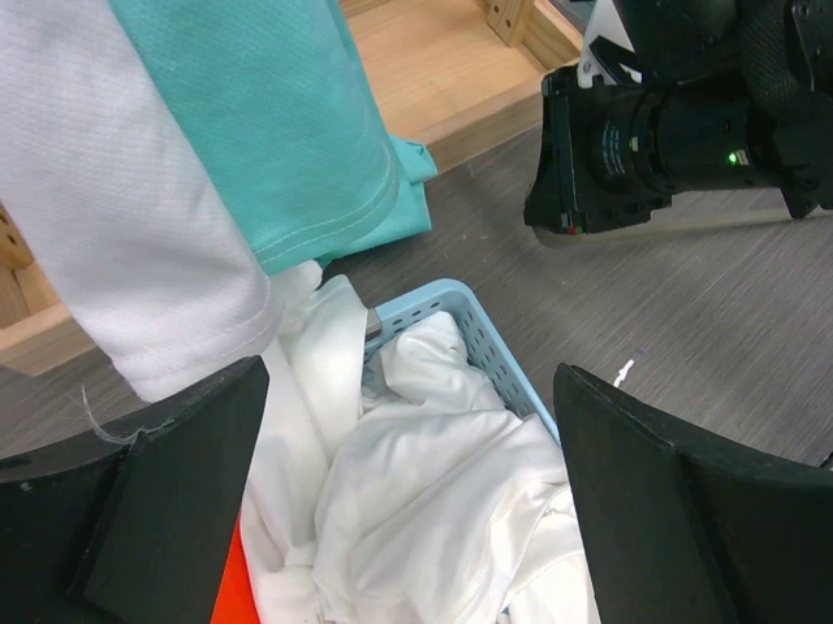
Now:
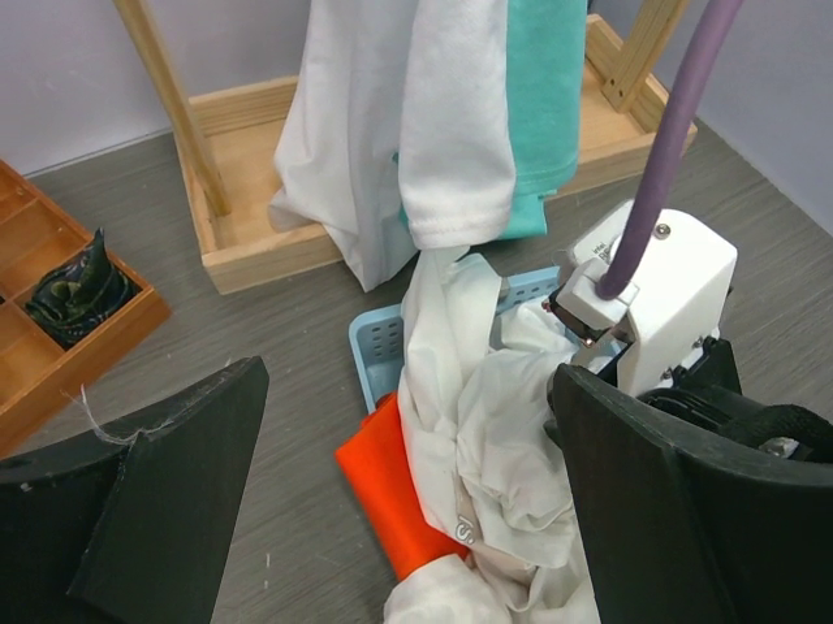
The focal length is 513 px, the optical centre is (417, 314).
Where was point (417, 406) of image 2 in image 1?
[267, 527]
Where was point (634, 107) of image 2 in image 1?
[527, 37]
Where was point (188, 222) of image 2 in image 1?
out of view
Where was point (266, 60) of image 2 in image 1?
hidden
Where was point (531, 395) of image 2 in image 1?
[408, 490]
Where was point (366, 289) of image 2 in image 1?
hidden
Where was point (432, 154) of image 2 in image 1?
[84, 264]
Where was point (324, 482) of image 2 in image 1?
hidden
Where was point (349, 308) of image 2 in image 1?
hidden
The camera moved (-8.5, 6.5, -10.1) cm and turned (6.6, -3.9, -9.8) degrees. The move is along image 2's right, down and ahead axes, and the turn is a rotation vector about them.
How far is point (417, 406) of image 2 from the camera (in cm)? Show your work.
Same point in image 1: (267, 527)
Lens distortion: small
With the camera's turn undone = (267, 527) rotated by (-6.6, 3.9, 9.8) degrees = (257, 567)
Parallax in y = 567 - 406 = 161 px
Pixels from centre = 567 - 314 = 253 px
Depth = (focal length * move down - pixels from centre * move ahead) / parallax = (513 * 6.5 - 253 * (-10.1)) / 161 = (3334.5 - (-2555.3)) / 161 = 5889.8 / 161 = 36.6 cm
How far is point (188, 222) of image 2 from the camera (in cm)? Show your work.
Same point in image 1: out of view, so can't triangulate
Depth by eye ≈ 55.6 cm
